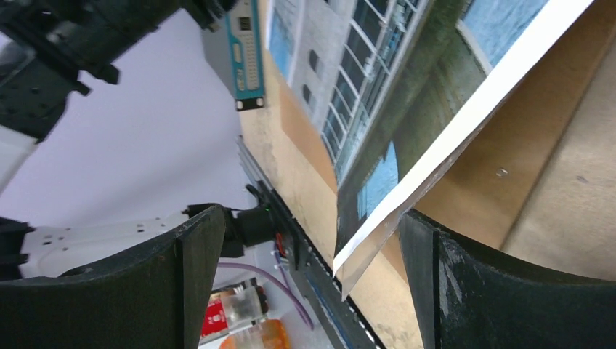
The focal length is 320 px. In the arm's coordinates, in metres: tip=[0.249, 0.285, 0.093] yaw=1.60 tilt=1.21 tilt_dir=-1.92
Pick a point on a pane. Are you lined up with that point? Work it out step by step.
Pane: at (351, 68)
Spot straight below the gripper: (434, 181)
Gap right in the picture ≈ -0.091 m
Gap up in the picture ≈ 0.044 m
Picture right, in the arm's axes = (cos(yaw), sin(yaw)) = (cos(1.60), sin(1.60)) = (-0.029, 1.000)
Picture up, in the arm's axes = (-sin(yaw), cos(yaw)) = (-1.000, -0.029)
Move = gap right * picture right + gap up * picture up = -0.091 * (-0.029, 1.000) + 0.044 * (-1.000, -0.029) = (-0.041, -0.092) m
Goal = tip + move = (0.249, 0.285) + (-0.041, -0.092) = (0.208, 0.193) m
Length of the move = sqrt((-0.041)^2 + (-0.092)^2) = 0.101 m
Lined up (within 0.02 m)? 0.101 >= 0.02, so no
